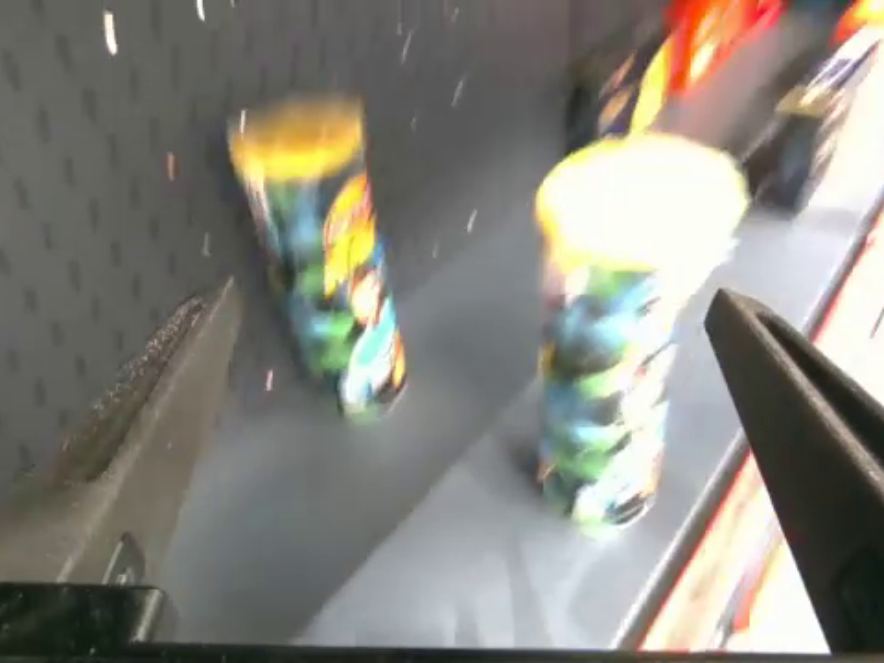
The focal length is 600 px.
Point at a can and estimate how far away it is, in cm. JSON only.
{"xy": [297, 140], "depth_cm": 33.6}
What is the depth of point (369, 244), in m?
0.372
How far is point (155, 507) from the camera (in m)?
0.090
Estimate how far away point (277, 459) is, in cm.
42.0
